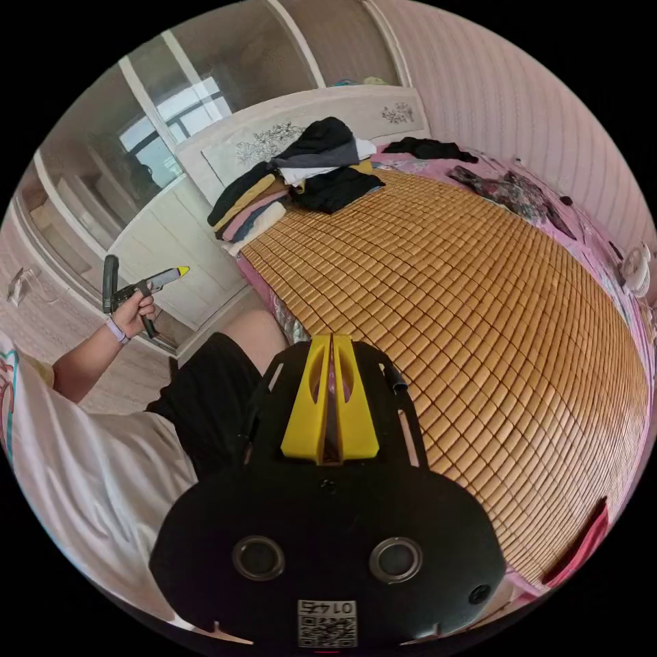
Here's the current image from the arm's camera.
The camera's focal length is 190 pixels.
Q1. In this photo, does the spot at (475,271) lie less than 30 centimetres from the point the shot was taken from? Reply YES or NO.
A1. NO

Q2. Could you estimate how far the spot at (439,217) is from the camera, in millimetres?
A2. about 458 millimetres

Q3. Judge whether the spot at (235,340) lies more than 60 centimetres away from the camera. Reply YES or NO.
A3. NO

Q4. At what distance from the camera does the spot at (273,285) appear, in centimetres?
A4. about 49.5 centimetres

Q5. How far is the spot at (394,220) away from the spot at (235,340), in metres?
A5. about 0.540 metres

